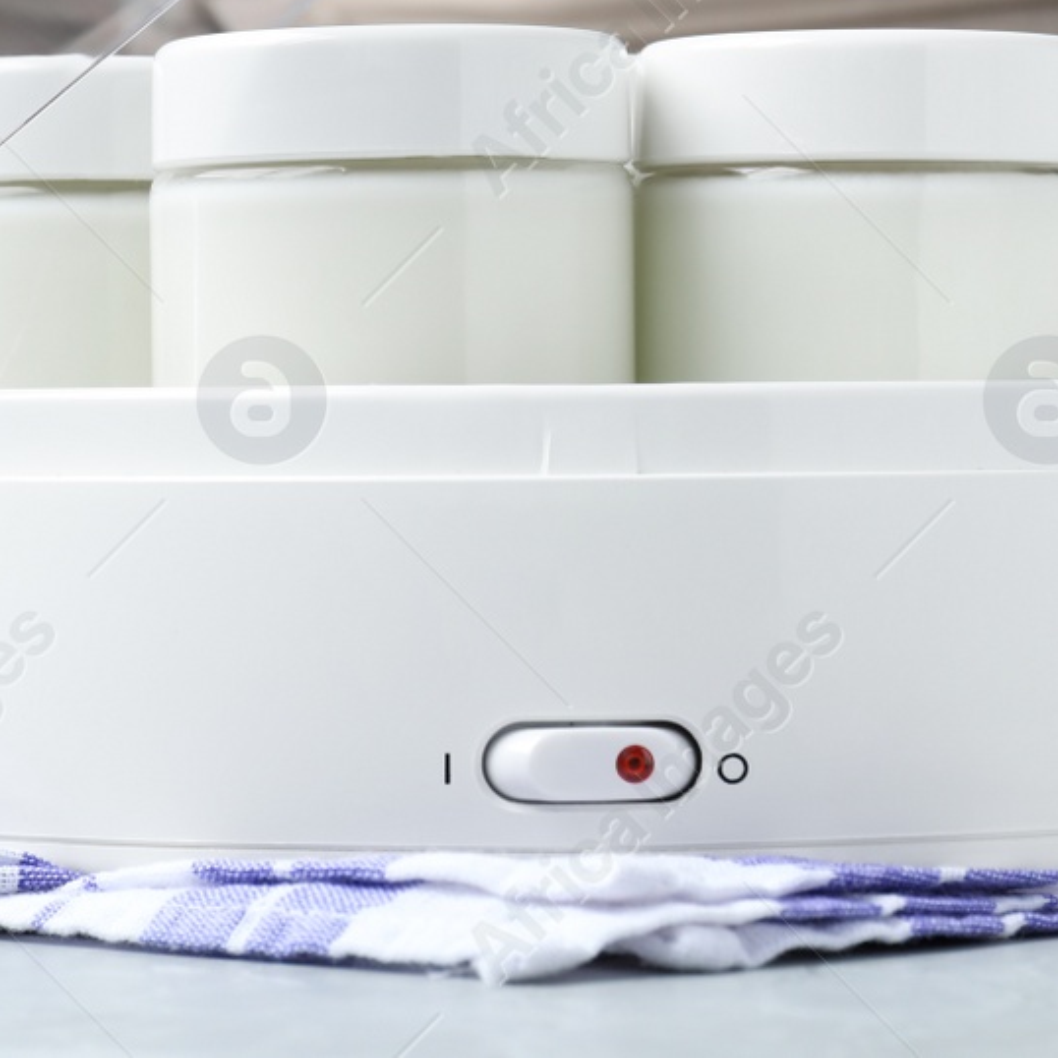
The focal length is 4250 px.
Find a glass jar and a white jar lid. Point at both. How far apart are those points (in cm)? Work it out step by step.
Glass jar: at (394, 207), depth ≈ 61.5 cm
White jar lid: at (394, 93), depth ≈ 61.3 cm
Offset in the image plane ≈ 1.6 cm
Depth offset = 61.5 - 61.3 = 0.2 cm
Distance = √(offset in the image plane² + depth offset²) = √(1.6² + 0.2²) = 1.6 cm
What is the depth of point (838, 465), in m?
0.603
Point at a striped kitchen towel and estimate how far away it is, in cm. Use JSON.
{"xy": [441, 905], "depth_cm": 57.5}
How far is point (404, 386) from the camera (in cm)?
60.8
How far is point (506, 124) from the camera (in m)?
0.615
